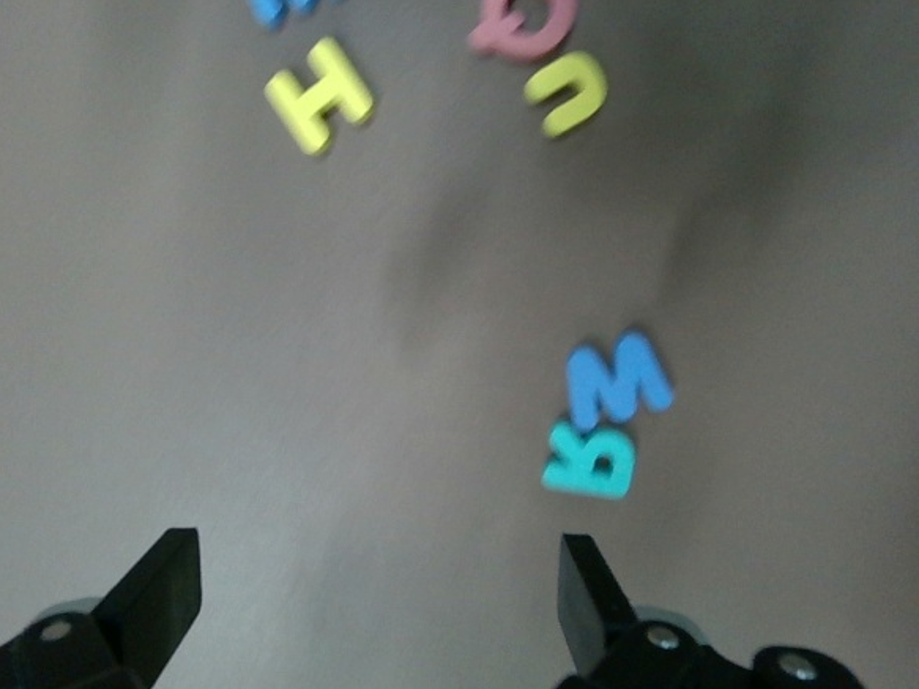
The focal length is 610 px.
**With a gradient filter shading the upper part of the frame, which of the pink letter seen at (500, 33) or the small blue letter seen at (595, 385) receives heavier shading?**
the pink letter

**In pixel coordinates with the origin at the top-left and y increasing downward, which has the larger y value: the pink letter seen at (500, 33) or the small blue letter seen at (595, 385)?**
the small blue letter

